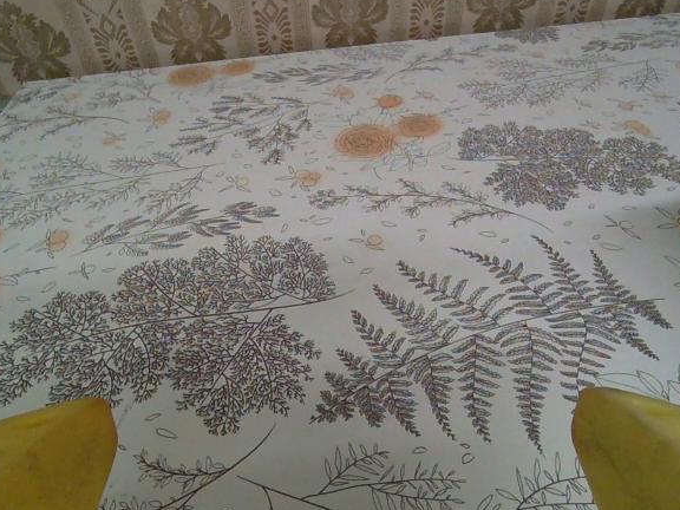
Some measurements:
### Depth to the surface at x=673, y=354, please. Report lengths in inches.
7.5

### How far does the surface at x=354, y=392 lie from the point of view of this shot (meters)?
0.184

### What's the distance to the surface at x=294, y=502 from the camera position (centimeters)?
15.7

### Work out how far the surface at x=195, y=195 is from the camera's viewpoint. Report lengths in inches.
10.8

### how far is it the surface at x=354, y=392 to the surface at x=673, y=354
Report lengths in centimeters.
13.2

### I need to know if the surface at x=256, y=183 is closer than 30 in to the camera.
yes

